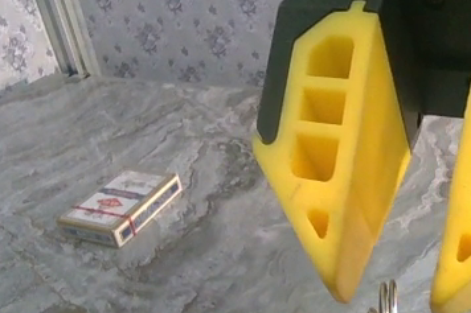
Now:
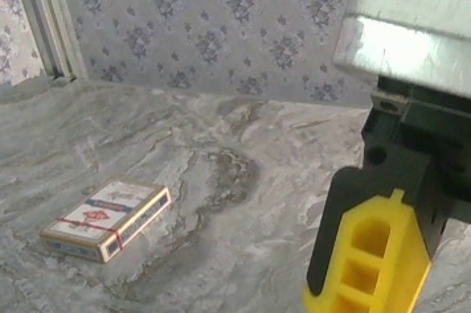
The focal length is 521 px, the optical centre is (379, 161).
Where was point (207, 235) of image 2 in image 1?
[217, 220]
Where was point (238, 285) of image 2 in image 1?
[247, 267]
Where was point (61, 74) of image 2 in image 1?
[75, 71]
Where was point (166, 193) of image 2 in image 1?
[176, 181]
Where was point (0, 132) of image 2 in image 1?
[18, 127]
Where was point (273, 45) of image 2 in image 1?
hidden
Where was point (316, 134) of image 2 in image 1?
hidden
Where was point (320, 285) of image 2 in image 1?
moved
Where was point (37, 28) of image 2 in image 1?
[51, 27]
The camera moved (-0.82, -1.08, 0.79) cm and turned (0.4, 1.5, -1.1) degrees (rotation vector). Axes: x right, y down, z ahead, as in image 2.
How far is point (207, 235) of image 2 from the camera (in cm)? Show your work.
Same point in image 1: (217, 220)
Lens distortion: small
With the camera's turn undone = (217, 220) rotated by (-0.4, -1.5, 1.1) degrees = (201, 221)
Disparity in y = 221 - 235 = -14 px
Pixels from centre = 221 - 161 = 60 px
Depth = (focal length × move down - pixels from centre × move ahead) / disparity = (521 × (-1.08) - 60 × 0.79) / (-14) = (-562.68 - 47.4) / (-14) = -610.08 / (-14) = 43.6 cm
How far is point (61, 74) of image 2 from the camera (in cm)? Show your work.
Same point in image 1: (75, 71)
Lens distortion: small
With the camera's turn undone = (75, 71) rotated by (-0.4, -1.5, 1.1) degrees = (59, 67)
Disparity in y = 67 - 74 = -7 px, too small to triangulate
Depth by eye ≈ 80.0 cm
